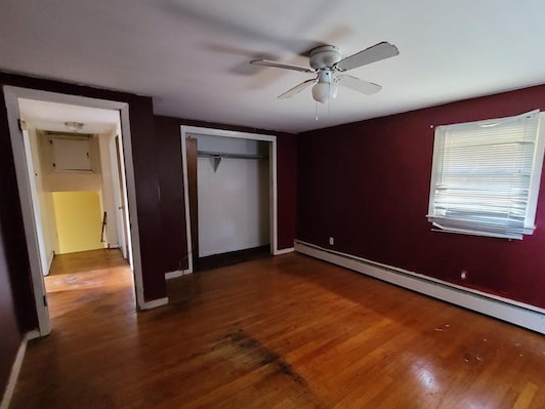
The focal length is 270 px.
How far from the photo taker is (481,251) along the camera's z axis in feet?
8.93

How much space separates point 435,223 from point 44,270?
17.5 feet

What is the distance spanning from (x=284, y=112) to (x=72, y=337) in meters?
3.23

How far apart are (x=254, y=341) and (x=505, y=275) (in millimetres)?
2574

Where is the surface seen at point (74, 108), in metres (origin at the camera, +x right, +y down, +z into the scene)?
(-2.17, -1.05, 3.14)

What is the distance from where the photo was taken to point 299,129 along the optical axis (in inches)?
187

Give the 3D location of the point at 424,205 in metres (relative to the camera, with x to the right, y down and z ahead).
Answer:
(1.89, 0.02, 3.23)

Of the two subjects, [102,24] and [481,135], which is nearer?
[102,24]

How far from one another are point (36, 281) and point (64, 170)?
3514mm

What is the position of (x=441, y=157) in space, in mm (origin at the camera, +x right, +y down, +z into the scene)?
(1968, -541, 3050)

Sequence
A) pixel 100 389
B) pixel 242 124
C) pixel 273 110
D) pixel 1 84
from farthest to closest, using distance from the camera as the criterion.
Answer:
pixel 242 124 → pixel 273 110 → pixel 1 84 → pixel 100 389

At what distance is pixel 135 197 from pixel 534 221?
3890 millimetres

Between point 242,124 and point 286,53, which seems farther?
point 242,124

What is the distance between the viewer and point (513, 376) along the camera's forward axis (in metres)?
1.82

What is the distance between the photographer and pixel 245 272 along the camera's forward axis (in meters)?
4.09

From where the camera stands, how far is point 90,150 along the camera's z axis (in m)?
5.40

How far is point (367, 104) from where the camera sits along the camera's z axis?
3059 mm

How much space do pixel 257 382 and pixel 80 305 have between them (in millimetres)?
2393

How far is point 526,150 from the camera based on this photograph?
7.88ft

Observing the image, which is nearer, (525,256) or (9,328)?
(9,328)

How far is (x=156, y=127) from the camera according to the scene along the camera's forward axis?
3795 mm

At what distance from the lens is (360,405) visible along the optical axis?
1630mm

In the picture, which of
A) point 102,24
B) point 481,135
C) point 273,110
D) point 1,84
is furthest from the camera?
point 273,110
